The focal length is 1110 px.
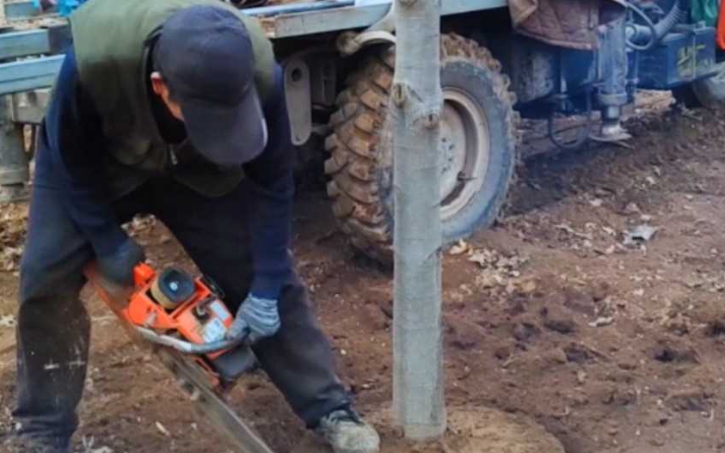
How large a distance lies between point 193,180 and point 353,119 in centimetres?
189

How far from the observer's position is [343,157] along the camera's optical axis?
210 inches

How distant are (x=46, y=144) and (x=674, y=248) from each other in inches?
139

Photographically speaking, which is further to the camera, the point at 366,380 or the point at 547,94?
the point at 547,94

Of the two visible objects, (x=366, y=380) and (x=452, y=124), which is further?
(x=452, y=124)

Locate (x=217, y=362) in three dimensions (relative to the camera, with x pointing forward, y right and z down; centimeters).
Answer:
(343, -45, 42)

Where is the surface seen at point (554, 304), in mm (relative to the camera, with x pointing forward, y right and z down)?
(5073, 874, 357)

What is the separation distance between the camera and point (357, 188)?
534cm

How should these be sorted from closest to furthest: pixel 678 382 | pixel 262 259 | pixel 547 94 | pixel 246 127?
1. pixel 246 127
2. pixel 262 259
3. pixel 678 382
4. pixel 547 94

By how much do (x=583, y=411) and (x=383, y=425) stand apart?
0.81 metres

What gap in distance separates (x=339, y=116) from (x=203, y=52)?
2559 mm

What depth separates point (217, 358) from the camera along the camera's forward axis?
343 cm

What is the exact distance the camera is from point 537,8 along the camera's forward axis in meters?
5.78

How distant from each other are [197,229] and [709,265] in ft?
9.79

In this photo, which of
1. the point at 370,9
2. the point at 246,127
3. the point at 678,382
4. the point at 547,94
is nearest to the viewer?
the point at 246,127

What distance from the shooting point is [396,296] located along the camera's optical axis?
141 inches

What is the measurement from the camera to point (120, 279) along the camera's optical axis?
3493 mm

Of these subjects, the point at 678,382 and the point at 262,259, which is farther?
the point at 678,382

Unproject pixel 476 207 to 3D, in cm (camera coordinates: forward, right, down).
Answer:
(594, 61, -10)

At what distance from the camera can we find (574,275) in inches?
215

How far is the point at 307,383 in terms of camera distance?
3872 mm

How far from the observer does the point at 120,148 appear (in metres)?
3.41

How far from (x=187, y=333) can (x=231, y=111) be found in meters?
0.77
